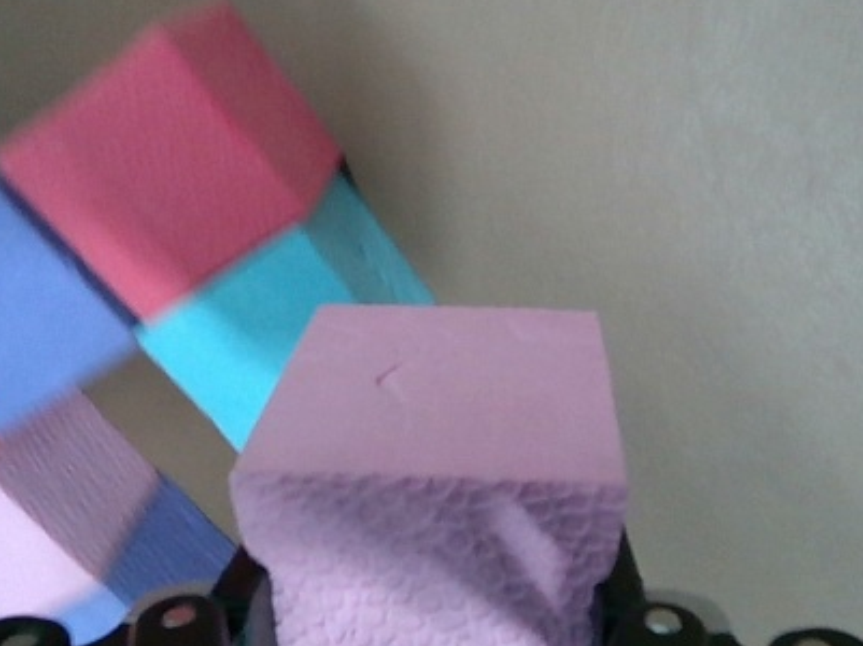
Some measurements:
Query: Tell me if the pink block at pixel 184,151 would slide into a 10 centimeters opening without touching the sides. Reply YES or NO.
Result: YES
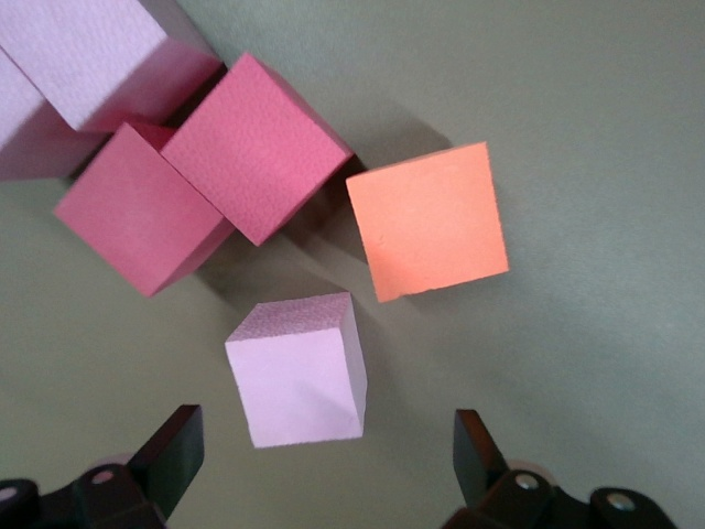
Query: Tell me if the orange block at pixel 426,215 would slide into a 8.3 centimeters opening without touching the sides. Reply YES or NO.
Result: YES
